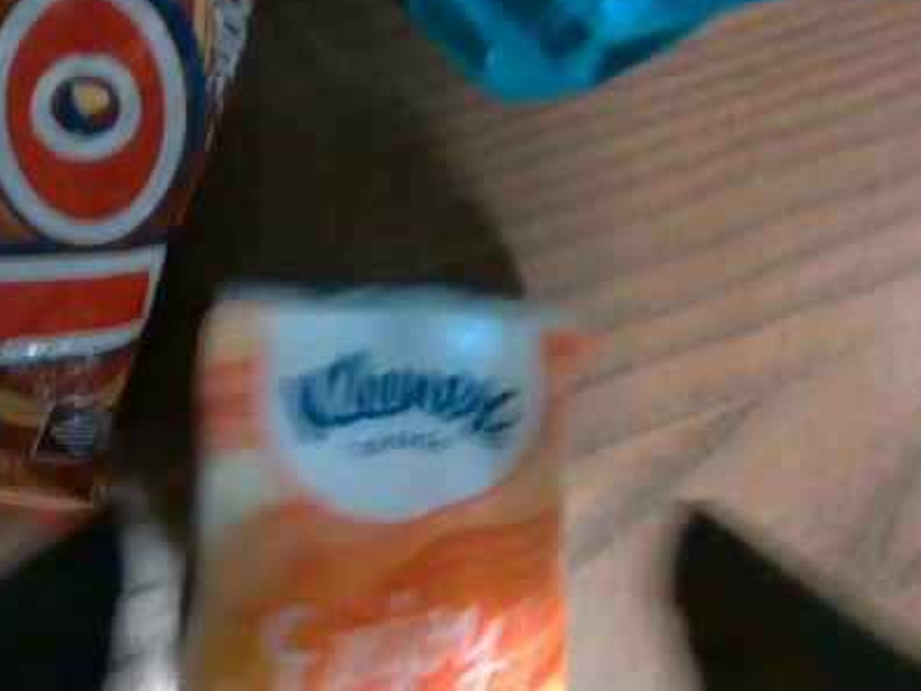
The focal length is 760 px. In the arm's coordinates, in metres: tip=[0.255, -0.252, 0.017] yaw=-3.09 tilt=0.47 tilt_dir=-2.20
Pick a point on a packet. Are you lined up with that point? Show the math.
Packet: pixel (377, 513)
Where the gripper would land: (389, 540)
Error right in the picture ≈ -0.004 m
Error up in the picture ≈ 0.007 m
Picture right, in the arm's axes = (cos(yaw), sin(yaw)) = (cos(-3.09), sin(-3.09)) = (-0.999, -0.052)
Picture up, in the arm's axes = (-sin(yaw), cos(yaw)) = (0.052, -0.999)
Move = error right × picture right + error up × picture up = -0.004 × (-0.999, -0.052) + 0.007 × (0.052, -0.999) = (0.004, -0.007) m
New position = tip + move = (0.255, -0.252) + (0.004, -0.007) = (0.259, -0.259) m
Distance to move = √(0.004² + (-0.007)²) = 0.008 m
Lined up (within 0.02 m)? 0.008 < 0.02, so yes
